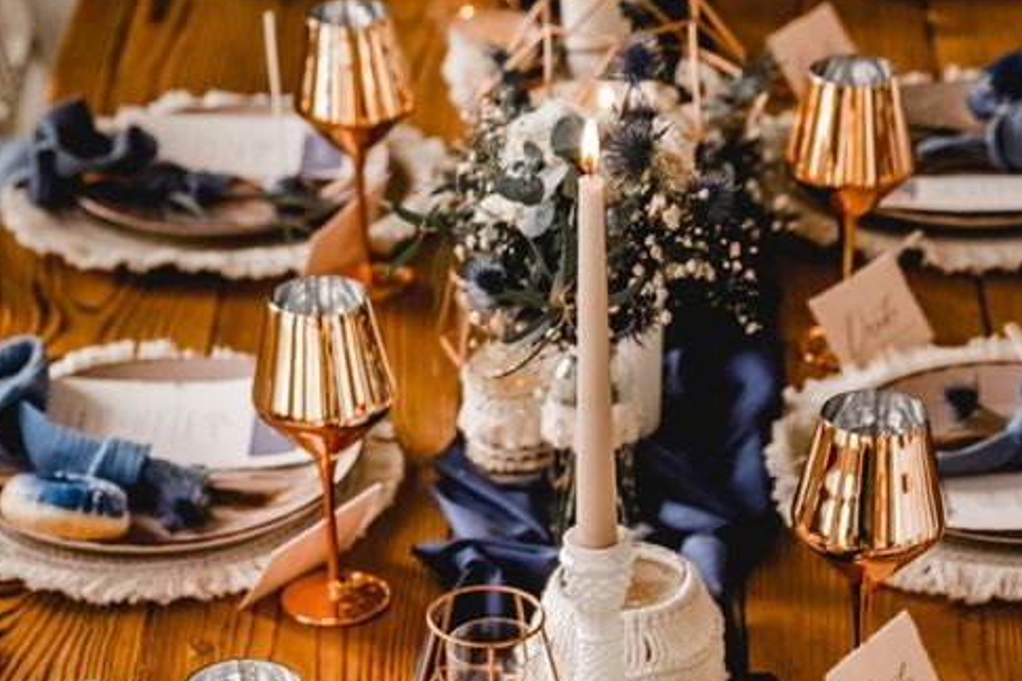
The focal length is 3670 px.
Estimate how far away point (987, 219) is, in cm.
295.3
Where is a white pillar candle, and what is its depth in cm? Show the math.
Pixel: (591, 364)
Edges: (591, 118), (598, 551)
Span in the image = √((598 - 591)² + (551 - 118)²) = 433 px
Actual span ≈ 24.9 cm
Depth = focal length · actual span / span in the image = 3670 · 24.9 / 433 = 211.0 cm
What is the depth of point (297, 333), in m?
2.402
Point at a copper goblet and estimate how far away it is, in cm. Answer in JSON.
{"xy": [869, 503], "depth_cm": 227.1}
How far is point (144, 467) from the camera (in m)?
2.589
